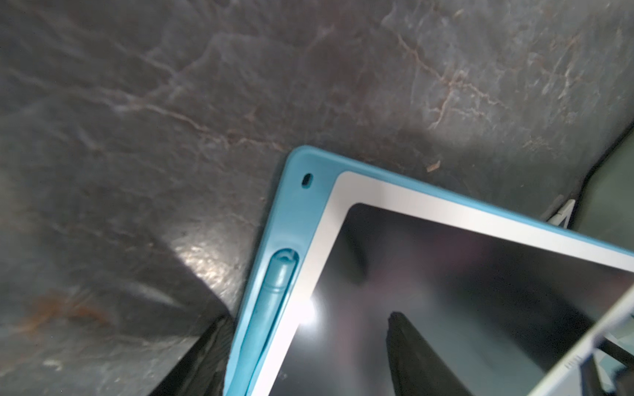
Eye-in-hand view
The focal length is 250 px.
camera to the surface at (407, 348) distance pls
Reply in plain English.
The surface at (407, 348) appears at a camera distance of 78 mm.
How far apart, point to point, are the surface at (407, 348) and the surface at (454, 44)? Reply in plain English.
The real-world distance between the surface at (407, 348) and the surface at (454, 44) is approximately 96 mm.
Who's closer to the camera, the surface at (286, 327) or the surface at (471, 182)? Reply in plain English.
Comparing the surface at (286, 327) and the surface at (471, 182), the smaller distance from the camera belongs to the surface at (286, 327).
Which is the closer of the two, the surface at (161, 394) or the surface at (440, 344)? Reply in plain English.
The surface at (161, 394) and the surface at (440, 344) differ in depth, and the closer of them is the surface at (161, 394).
